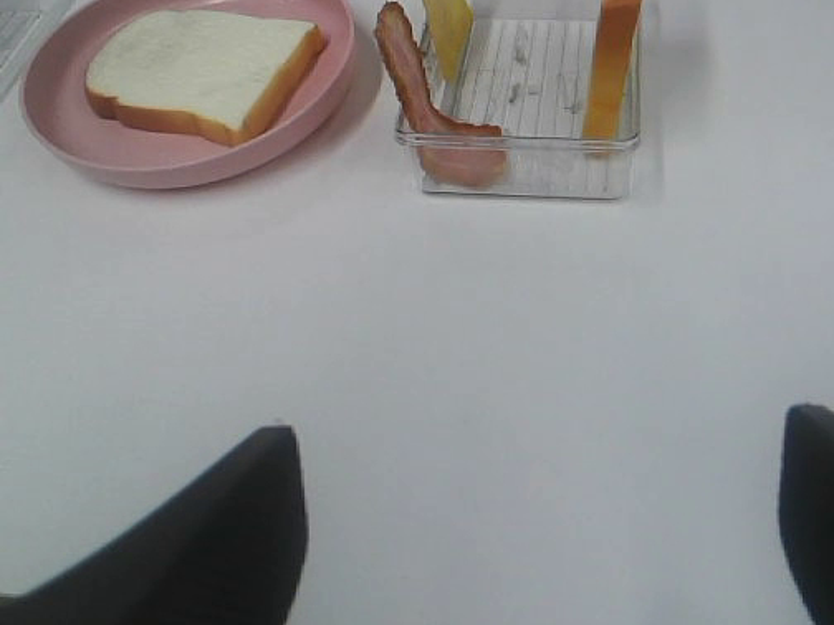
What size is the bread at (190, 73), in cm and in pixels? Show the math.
Actual size ≈ 13.0 cm
Endpoints: (91, 62), (296, 86)
Apparent size = √((296 − 91)² + (86 − 62)²) = 206 px
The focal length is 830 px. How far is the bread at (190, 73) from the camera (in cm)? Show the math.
Distance = focal length × actual size / apparent size = 830 × 13.0 / 206 = 52.4 cm
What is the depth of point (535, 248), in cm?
45.2
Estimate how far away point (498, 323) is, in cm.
42.1
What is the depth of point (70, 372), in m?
0.411
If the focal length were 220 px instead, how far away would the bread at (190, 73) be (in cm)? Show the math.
Distance = focal length × actual size / apparent size = 220 × 13.0 / 206 = 13.9 cm
